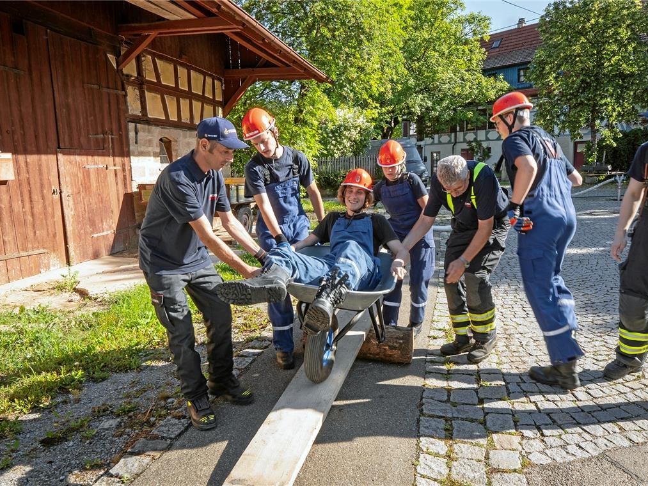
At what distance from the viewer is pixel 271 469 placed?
2092 millimetres

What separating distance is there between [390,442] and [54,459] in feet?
5.99

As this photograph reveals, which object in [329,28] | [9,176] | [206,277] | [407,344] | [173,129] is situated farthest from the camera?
[329,28]

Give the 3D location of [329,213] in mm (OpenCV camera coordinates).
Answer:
(42, -239, 3779)

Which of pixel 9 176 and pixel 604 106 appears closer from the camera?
pixel 9 176

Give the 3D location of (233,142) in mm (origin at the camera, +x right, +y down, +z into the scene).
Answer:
(-542, -601, 2748)

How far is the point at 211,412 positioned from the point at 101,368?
4.29ft

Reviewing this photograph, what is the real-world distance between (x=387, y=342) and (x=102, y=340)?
2.47m

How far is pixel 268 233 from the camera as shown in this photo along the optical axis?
3.75 meters

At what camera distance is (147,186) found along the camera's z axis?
27.5 feet

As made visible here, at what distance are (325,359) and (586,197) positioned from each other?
54.7 ft

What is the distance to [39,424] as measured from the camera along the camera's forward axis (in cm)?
282

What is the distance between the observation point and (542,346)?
12.7 ft

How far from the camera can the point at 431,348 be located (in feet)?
12.8

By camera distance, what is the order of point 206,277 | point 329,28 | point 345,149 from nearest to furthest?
point 206,277, point 329,28, point 345,149

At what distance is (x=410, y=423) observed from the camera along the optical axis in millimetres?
2772

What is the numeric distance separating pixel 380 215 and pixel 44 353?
291cm

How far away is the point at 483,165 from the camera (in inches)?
136

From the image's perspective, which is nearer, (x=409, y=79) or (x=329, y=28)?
(x=329, y=28)

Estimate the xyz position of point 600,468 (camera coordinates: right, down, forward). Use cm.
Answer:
(139, 113, 231)

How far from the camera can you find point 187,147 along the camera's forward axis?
1010cm

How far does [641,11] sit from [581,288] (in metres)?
20.4

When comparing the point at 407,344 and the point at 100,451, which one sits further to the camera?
the point at 407,344
